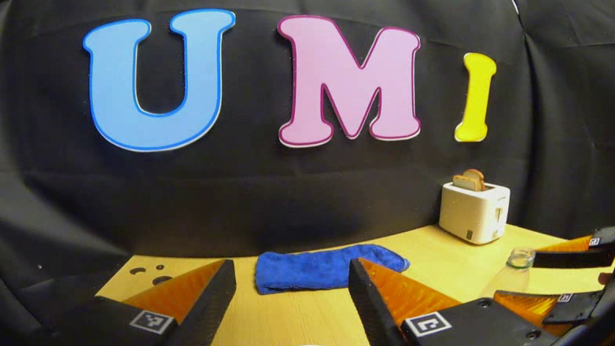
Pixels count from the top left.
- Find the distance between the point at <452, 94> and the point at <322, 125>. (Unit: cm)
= 38.4
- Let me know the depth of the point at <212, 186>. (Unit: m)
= 0.511
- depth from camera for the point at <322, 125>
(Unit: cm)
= 51.3
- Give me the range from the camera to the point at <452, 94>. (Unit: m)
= 0.564
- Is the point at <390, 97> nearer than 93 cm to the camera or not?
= yes
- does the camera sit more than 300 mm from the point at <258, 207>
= yes
